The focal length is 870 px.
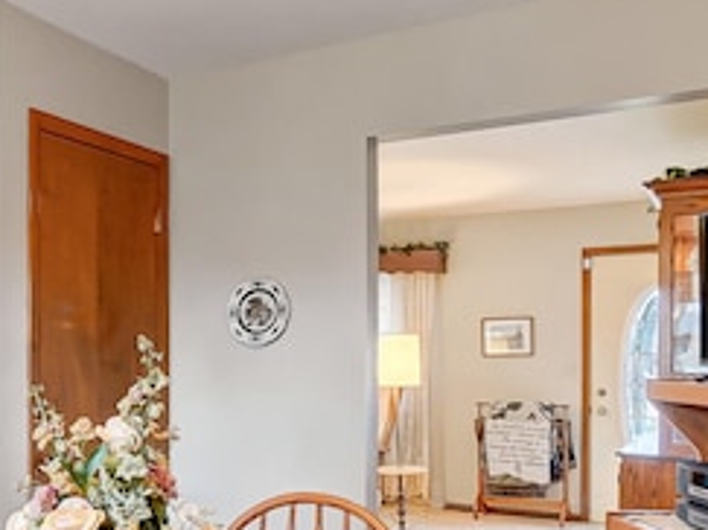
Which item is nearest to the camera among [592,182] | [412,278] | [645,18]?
[645,18]

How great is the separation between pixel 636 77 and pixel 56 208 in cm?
189

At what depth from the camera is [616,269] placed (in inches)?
281

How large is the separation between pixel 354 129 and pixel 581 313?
428cm

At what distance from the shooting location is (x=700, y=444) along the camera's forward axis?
271cm

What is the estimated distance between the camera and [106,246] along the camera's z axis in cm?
319

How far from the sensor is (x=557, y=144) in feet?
17.3

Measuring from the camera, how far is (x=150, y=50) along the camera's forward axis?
3.27m

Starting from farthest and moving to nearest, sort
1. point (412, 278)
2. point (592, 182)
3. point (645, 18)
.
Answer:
point (412, 278) → point (592, 182) → point (645, 18)

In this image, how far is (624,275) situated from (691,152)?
1760 millimetres

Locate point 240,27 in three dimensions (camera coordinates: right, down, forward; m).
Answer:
(-0.42, -0.82, 3.12)

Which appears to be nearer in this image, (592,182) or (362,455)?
(362,455)

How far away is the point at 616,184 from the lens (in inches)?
255

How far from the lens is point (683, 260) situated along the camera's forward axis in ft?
14.1

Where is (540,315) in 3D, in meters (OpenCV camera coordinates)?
(1.38, 0.43, 7.27)

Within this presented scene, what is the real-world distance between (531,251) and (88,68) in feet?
15.9

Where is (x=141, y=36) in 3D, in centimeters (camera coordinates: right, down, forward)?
(-77, -82, 313)

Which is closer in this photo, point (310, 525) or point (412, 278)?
point (310, 525)

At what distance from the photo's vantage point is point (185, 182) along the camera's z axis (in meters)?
3.57

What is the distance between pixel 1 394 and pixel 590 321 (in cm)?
537

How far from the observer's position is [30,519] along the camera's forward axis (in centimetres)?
120

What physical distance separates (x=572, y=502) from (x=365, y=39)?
4731 mm

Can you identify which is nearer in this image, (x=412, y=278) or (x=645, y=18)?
(x=645, y=18)
